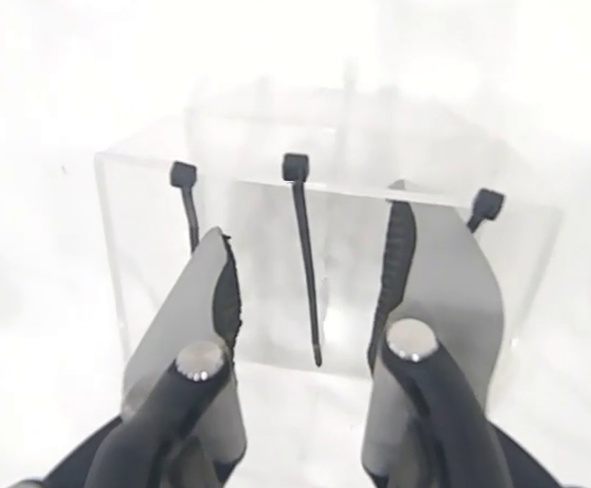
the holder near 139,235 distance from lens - 15.9 centimeters
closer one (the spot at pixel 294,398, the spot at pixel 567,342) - the spot at pixel 567,342
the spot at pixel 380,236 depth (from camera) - 14.3 centimeters
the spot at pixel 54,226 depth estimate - 16.5 centimeters
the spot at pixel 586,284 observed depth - 13.9 centimeters
